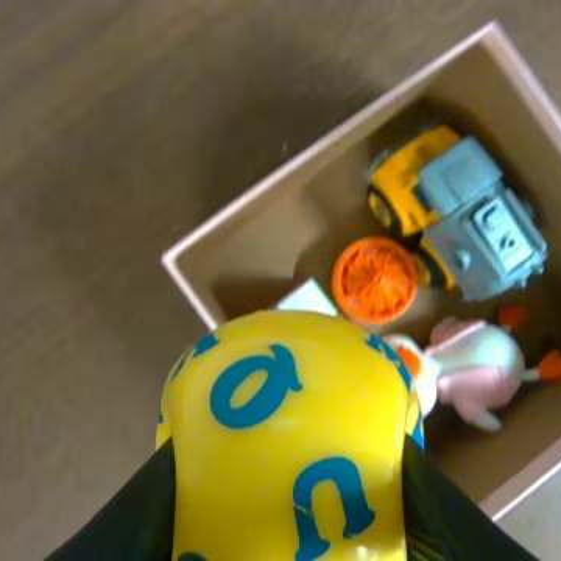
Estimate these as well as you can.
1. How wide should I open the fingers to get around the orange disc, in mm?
I'd say 52 mm.
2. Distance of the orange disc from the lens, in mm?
That's 303 mm.
